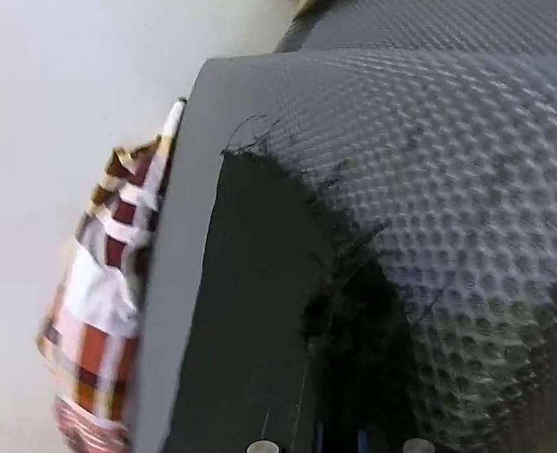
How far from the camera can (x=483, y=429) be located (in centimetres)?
7.6

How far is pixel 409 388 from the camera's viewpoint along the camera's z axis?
0.095 metres

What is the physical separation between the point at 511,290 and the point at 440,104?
0.215 ft

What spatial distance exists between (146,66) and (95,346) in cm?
46.0

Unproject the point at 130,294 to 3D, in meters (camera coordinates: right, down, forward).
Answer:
(-0.228, 0.099, 0.584)

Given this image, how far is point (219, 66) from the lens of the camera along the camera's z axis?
1.396 feet

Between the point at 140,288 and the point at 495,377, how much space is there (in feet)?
1.929

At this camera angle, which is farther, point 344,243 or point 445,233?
point 344,243

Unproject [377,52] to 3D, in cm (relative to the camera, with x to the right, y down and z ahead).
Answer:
(4.1, -7.8, 16.4)

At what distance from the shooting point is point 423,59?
0.131m

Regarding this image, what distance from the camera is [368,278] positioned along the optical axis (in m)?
0.114

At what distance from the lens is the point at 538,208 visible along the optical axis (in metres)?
0.077

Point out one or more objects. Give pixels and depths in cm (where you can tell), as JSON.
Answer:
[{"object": "mat", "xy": [475, 190], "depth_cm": 9.6}, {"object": "black pant leg", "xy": [290, 242]}]

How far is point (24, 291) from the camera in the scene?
67.8 centimetres

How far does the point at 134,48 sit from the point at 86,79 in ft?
0.308

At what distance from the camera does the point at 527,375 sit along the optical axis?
0.072 metres

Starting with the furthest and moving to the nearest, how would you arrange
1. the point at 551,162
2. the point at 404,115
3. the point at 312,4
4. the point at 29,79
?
the point at 29,79
the point at 312,4
the point at 404,115
the point at 551,162

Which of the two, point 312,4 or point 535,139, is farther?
point 312,4
